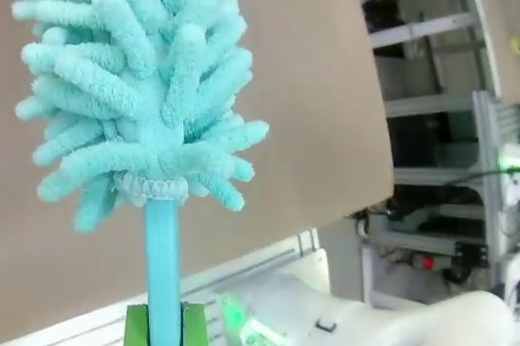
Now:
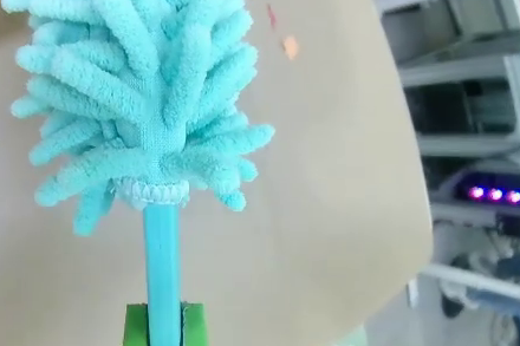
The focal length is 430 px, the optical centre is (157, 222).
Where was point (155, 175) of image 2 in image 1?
moved
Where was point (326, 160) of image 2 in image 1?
[307, 70]
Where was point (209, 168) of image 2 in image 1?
moved
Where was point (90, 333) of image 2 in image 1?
hidden
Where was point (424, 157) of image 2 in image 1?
[392, 187]
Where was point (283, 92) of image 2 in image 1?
[279, 12]
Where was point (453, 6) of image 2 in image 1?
[435, 62]
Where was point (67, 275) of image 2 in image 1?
hidden
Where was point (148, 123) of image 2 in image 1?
moved
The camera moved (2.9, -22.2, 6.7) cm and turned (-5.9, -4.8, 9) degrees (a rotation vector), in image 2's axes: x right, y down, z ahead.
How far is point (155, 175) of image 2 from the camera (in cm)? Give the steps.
Match in image 1: it moved, so can't triangulate
Depth ≈ 10.8 cm
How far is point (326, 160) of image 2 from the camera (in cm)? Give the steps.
Match in image 1: (307, 70)
Lens distortion: too large to triangulate
Depth ≈ 41.5 cm
